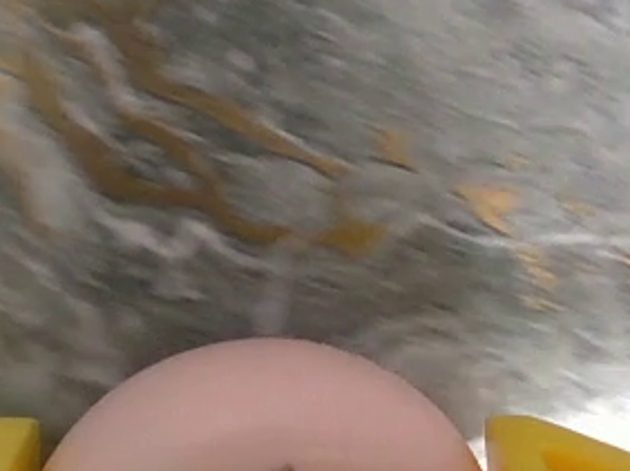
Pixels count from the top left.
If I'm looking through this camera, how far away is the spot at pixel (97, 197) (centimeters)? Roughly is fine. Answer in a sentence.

The distance from the camera to the spot at pixel (97, 197) is 9 centimeters.

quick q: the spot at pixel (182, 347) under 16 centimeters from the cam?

yes

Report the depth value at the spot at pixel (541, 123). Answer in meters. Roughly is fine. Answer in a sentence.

From the viewpoint of this photo, the spot at pixel (541, 123) is 0.10 meters away.

